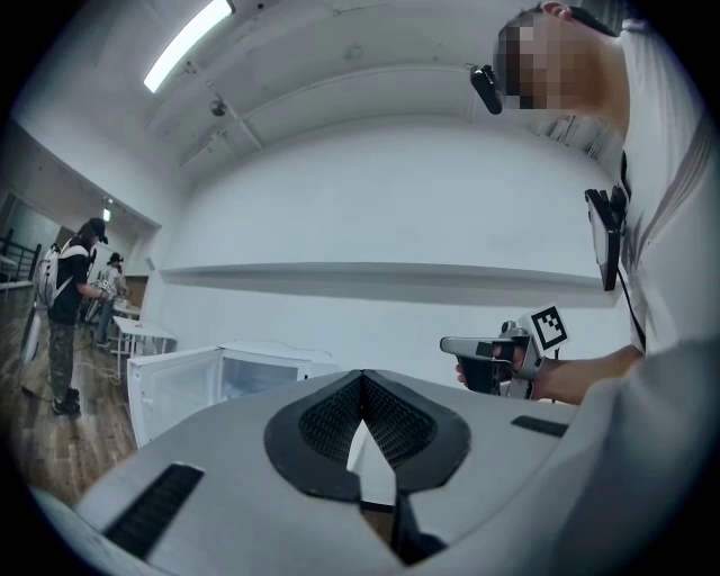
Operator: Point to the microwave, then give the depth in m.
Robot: x=231, y=377, 0.610 m
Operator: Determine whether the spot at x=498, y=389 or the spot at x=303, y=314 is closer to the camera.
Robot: spot at x=498, y=389
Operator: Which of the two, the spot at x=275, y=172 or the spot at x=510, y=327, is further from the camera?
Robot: spot at x=275, y=172
